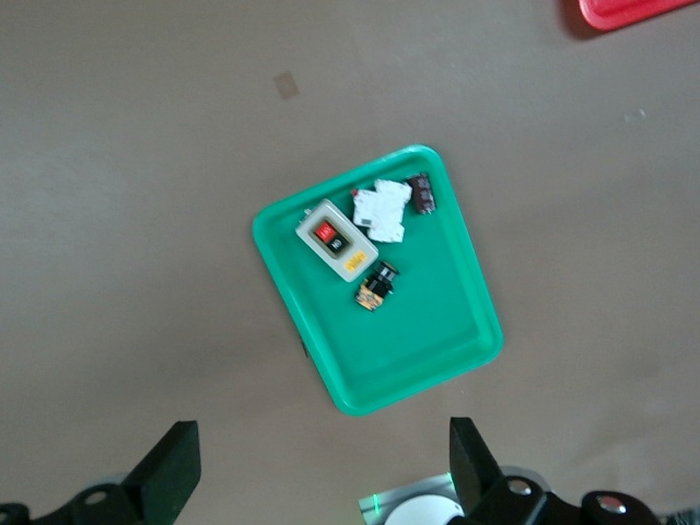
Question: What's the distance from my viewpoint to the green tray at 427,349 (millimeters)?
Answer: 633 millimeters

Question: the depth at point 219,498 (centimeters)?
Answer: 67 centimeters

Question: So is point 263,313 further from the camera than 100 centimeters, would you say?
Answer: no

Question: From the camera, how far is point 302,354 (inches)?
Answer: 24 inches

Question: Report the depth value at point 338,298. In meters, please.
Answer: 0.60 meters

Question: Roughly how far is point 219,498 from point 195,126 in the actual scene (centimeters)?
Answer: 56 centimeters

